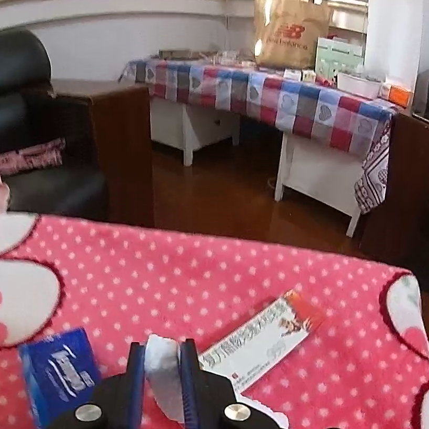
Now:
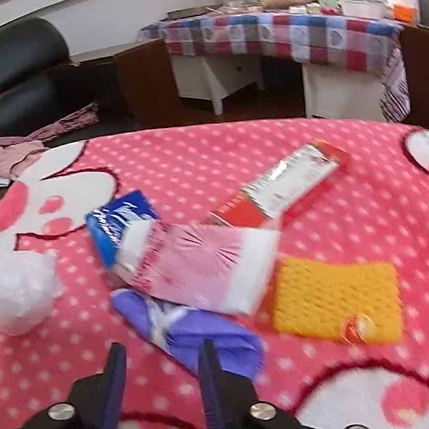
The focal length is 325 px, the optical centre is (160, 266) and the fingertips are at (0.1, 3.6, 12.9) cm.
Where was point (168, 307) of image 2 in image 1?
out of view
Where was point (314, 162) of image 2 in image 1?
[283, 329]
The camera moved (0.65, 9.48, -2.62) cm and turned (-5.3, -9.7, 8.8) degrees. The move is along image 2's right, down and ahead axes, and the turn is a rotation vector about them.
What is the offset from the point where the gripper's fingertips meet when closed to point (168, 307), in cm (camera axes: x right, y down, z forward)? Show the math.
Match in image 1: out of view, so can't triangulate
Depth by eye ≈ 18.7 cm
Right of the camera = (x − centre x) × depth / focal length = (168 − 160) × 18.7 / 325 = 0.5 cm
Down from the camera = (y − centre y) × depth / focal length = (307 − 266) × 18.7 / 325 = 2.4 cm
From the fingertips = (right, down, depth) − fingertips = (0.5, 2.4, 18.7) − (0.1, 3.6, 12.9) = (0.4, -1.2, 5.8) cm
Would closing now pinch that exact spot? no
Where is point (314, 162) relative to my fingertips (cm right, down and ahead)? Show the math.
Match in image 1: (283, 329)
Lens distortion: too large to triangulate
Depth by eye ≈ 23.7 cm
Right of the camera ≈ 12.7 cm
Down from the camera ≈ -8.6 cm
From the fingertips = (right, down, depth) − fingertips = (12.7, -8.6, 23.7) − (0.1, 3.6, 12.9) = (12.6, -12.2, 10.8) cm
Would closing now pinch that exact spot? no
